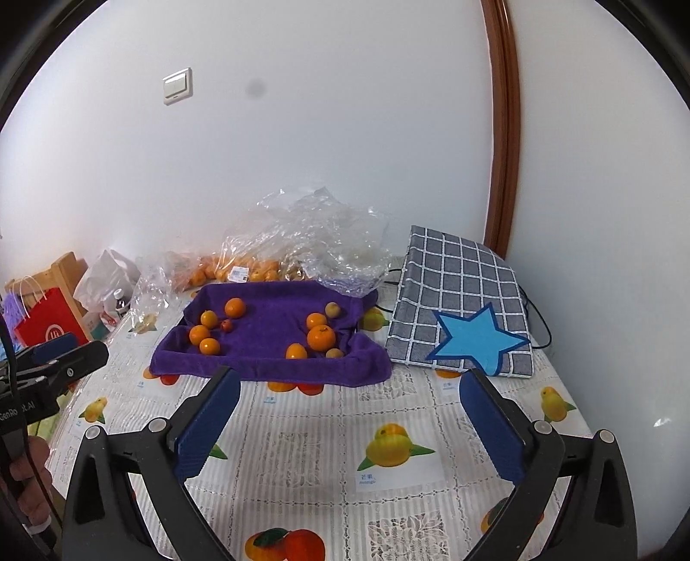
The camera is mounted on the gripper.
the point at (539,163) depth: 42.4 centimetres
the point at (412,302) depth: 45.3 centimetres
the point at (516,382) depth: 32.6 centimetres
